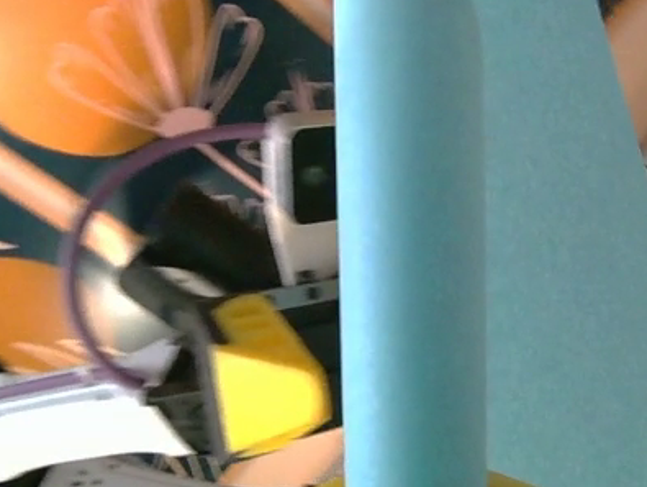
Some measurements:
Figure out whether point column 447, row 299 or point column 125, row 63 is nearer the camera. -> Point column 447, row 299, it seems.
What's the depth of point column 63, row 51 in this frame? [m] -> It's 0.707 meters away.
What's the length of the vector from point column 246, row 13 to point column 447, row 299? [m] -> Best guess: 0.699 meters.
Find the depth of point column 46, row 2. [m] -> 0.693 meters from the camera.
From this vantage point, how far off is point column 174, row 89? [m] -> 0.720 meters from the camera.
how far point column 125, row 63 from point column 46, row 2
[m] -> Best guess: 0.091 meters.
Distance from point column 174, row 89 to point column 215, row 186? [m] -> I'd say 0.111 meters.
